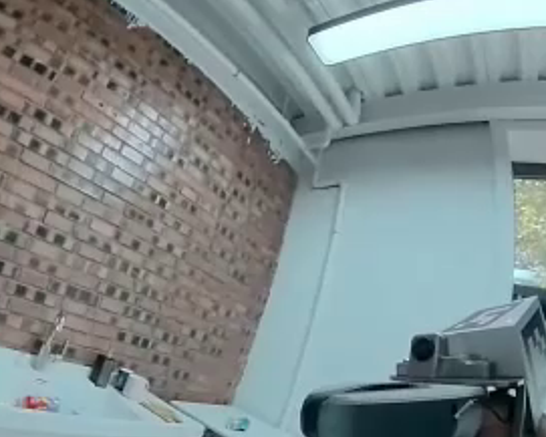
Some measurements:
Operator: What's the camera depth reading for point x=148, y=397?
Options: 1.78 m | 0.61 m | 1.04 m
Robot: 1.04 m
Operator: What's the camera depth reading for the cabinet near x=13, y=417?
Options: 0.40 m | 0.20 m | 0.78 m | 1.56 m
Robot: 0.40 m
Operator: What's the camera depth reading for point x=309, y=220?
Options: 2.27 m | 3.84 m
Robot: 2.27 m
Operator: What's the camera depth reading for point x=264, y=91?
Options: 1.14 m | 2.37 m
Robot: 2.37 m
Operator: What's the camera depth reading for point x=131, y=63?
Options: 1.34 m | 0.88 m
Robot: 1.34 m
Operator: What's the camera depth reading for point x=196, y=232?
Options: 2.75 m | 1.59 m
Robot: 1.59 m
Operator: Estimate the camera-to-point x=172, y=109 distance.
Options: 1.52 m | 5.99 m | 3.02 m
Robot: 1.52 m
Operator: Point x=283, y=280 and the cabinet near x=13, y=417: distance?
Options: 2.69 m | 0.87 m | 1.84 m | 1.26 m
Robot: 1.84 m
